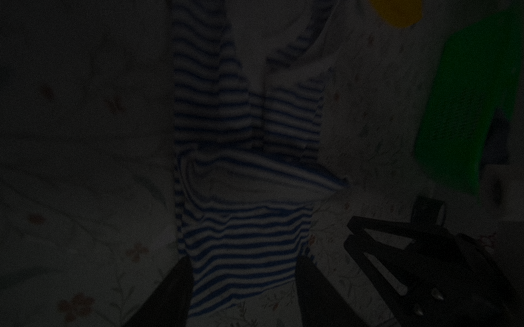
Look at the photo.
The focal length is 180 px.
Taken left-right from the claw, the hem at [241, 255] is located 0.005 metres left.
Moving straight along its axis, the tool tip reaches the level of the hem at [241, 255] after 0.062 metres.
